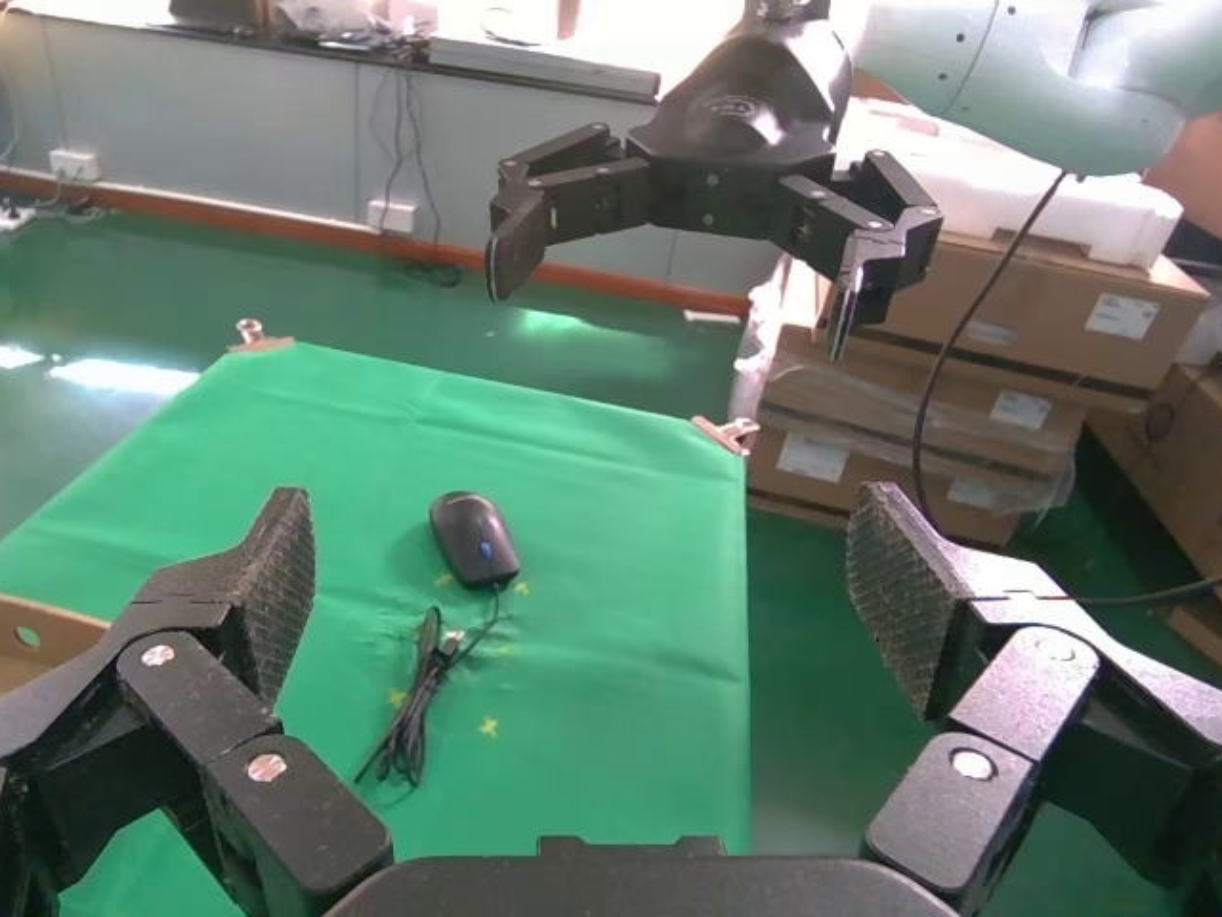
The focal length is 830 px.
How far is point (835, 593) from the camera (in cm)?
193.1
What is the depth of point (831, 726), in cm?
163.2
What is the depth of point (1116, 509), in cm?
222.3
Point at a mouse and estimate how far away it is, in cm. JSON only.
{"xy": [478, 537], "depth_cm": 69.8}
